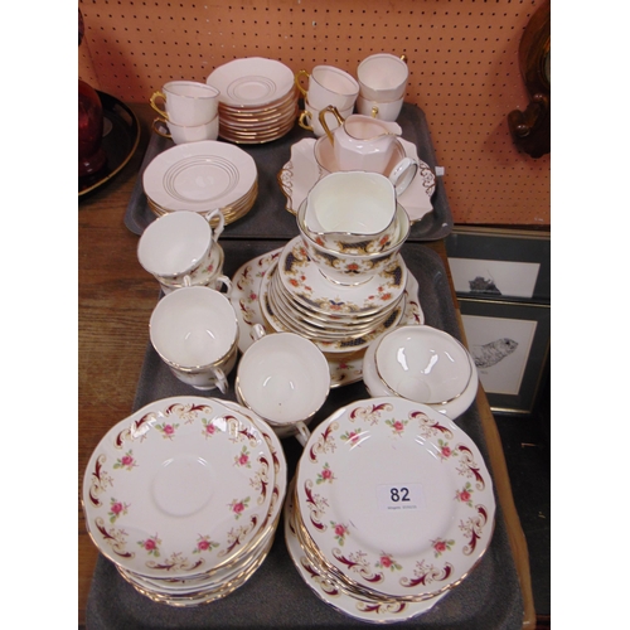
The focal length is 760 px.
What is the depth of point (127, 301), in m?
0.815
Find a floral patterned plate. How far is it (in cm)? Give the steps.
Pixel: (395, 498)
Edges: (326, 420), (465, 576)
Span in pixels = √((465 − 326)² + (576 − 420)²) = 209 px
Actual span ≈ 17.3 cm
Distance = focal length × actual span / span in pixels = 760 × 17.3 / 209 = 62.9 cm
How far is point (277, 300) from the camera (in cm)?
74.3
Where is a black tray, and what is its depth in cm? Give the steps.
Pixel: (274, 197)
Edges: (130, 199), (440, 177)
Span in pixels = √((440 − 130)² + (199 − 177)²) = 311 px
Actual span ≈ 36.3 cm
Distance = focal length × actual span / span in pixels = 760 × 36.3 / 311 = 88.7 cm
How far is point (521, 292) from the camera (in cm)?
124.3
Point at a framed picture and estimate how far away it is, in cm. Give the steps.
Pixel: (508, 349)
Edges: (495, 300), (522, 412)
Span in pixels = √((522 − 495)² + (412 − 300)²) = 115 px
Actual span ≈ 19.4 cm
Distance = focal length × actual span / span in pixels = 760 × 19.4 / 115 = 128.2 cm
